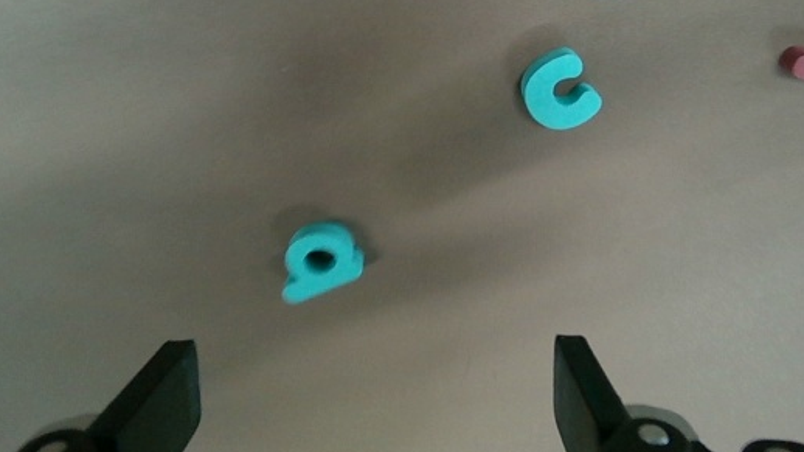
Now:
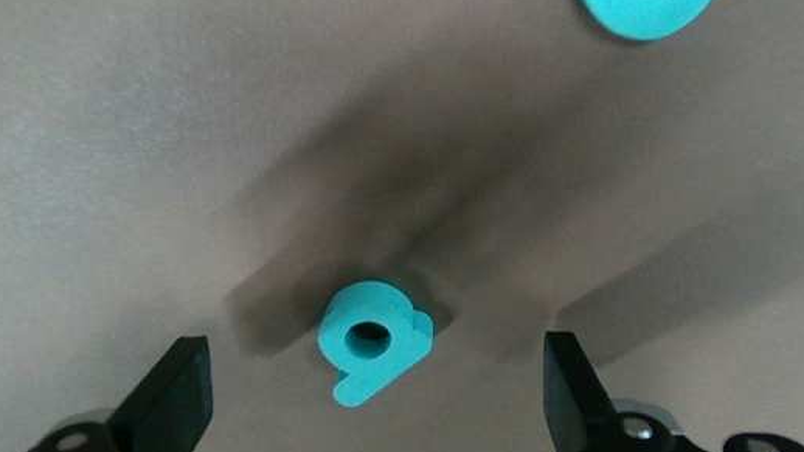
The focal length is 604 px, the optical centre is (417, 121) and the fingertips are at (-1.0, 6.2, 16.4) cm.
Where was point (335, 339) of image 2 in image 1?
[296, 257]
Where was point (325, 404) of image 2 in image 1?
[272, 298]
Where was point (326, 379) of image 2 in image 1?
[277, 282]
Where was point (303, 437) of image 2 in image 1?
[247, 318]
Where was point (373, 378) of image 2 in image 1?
[315, 286]
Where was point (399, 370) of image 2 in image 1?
[335, 284]
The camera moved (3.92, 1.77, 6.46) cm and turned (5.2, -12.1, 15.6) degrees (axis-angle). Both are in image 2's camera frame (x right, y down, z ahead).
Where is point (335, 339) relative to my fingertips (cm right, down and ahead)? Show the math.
In image 1: (296, 257)
Lens distortion: small
Without the rotation = (296, 257) rotated by (-5.2, 12.1, -15.6) degrees = (471, 324)
Shift in x = 471 - 335 = 136 px
Pixels from centre = 471 - 417 = 54 px
Depth = (focal length × move right - pixels from centre × move ahead) / shift = (604 × 3.92 - 54 × 6.46) / 136 = (2367.68 - 348.84) / 136 = 2018.84 / 136 = 14.8 cm
Right of the camera = (x - centre x) × depth / focal length = (335 - 417) × 14.8 / 604 = -2.0 cm
Down from the camera = (y - centre y) × depth / focal length = (339 - 121) × 14.8 / 604 = 5.3 cm
Offset = (right, down, depth) - fingertips = (-2.0, 5.3, 14.8) - (-1.0, 6.2, 16.4) = (-1.0, -0.9, -1.6) cm
Is that point where the fingertips would close? yes
